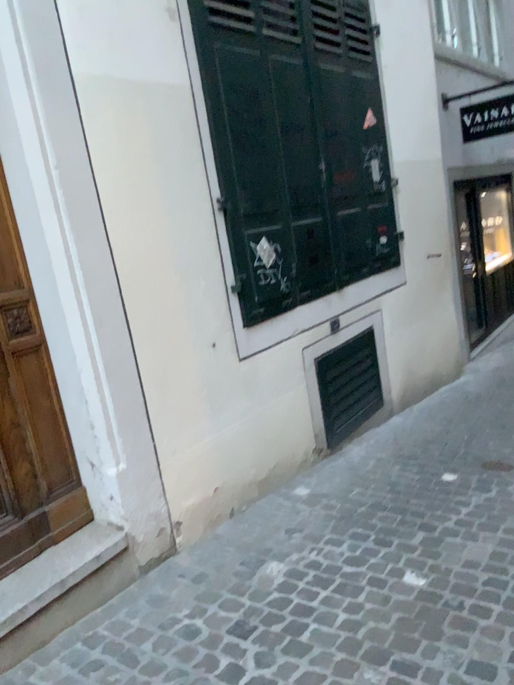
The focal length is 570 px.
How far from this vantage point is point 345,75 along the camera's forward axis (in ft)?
13.3

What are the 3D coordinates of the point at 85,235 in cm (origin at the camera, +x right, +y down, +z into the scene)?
(-69, -40, 229)

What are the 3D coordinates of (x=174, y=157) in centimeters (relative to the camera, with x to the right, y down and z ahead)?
(-39, -84, 267)

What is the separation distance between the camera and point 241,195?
10.1 feet

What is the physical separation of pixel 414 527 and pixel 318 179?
2197 mm

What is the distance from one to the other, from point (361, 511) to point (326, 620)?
3.05 feet

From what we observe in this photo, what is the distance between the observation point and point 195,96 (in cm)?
281

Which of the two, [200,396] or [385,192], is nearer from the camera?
[200,396]

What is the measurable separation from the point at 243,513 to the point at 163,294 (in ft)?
4.14

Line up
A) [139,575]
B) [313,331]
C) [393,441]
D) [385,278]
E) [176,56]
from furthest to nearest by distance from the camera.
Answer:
1. [385,278]
2. [393,441]
3. [313,331]
4. [176,56]
5. [139,575]

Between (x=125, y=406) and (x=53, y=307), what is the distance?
1.69 ft

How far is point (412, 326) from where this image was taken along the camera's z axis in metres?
4.91

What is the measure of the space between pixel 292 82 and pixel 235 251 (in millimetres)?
1222

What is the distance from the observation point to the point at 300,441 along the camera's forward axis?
352 cm

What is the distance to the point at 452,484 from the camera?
10.4 feet

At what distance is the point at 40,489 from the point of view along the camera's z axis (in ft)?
7.72

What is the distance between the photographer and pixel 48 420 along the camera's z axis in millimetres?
2387

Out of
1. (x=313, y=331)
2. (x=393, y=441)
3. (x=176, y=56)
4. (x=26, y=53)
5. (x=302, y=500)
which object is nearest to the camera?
(x=26, y=53)

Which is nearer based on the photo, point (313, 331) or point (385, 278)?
point (313, 331)

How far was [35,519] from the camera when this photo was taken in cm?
230

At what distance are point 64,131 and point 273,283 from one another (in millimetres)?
1474

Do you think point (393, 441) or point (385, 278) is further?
point (385, 278)

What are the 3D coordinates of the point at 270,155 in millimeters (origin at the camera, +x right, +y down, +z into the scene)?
(85, -1041, 3277)
